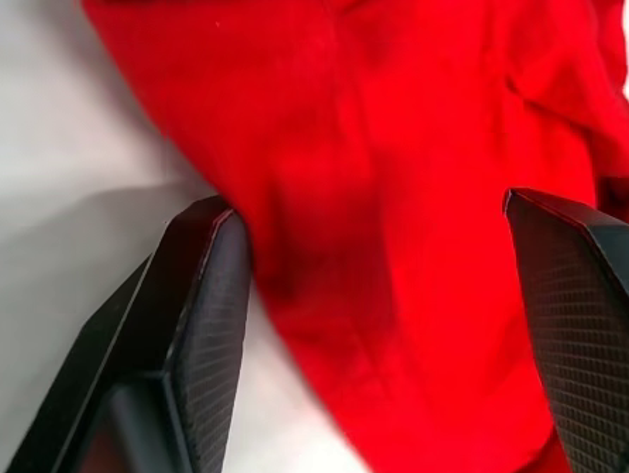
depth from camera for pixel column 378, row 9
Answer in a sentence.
The distance from the camera to pixel column 378, row 9 comes out to 12.1 cm.
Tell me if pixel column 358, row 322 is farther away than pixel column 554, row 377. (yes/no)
yes
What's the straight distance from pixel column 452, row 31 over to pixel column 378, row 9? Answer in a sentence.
The distance from pixel column 452, row 31 to pixel column 378, row 9 is 3.4 cm.
